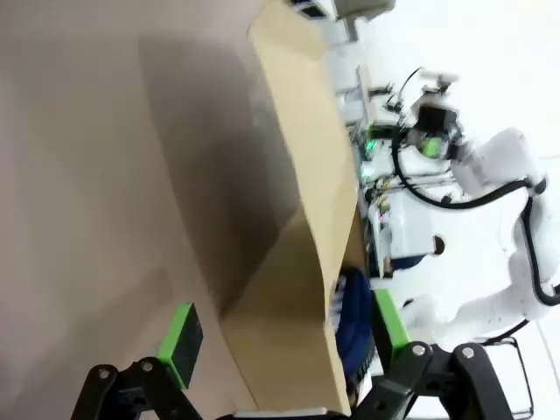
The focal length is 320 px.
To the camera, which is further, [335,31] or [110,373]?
[335,31]

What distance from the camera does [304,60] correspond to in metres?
0.250

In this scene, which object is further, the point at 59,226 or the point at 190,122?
the point at 190,122

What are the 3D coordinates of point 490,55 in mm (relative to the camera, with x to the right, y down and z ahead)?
(2535, -1918, 2884)

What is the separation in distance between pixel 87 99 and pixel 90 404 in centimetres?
14.0

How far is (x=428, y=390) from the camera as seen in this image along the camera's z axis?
89 millimetres

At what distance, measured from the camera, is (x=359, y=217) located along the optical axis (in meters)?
0.408

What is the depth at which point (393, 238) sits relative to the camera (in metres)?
2.577

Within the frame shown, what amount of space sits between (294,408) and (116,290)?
194 mm

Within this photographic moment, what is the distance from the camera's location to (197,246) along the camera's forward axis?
218 mm

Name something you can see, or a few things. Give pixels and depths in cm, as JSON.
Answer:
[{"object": "box wall", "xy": [289, 289], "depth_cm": 23.6}]

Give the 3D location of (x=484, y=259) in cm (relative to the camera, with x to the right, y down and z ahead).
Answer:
(222.0, 48.6, 293.8)

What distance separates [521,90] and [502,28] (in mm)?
811

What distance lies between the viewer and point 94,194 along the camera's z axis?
140 millimetres

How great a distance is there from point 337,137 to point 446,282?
3467mm

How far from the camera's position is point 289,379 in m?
0.231

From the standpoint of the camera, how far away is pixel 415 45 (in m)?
3.188

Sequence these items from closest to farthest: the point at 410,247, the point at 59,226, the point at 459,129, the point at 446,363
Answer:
the point at 446,363, the point at 59,226, the point at 459,129, the point at 410,247
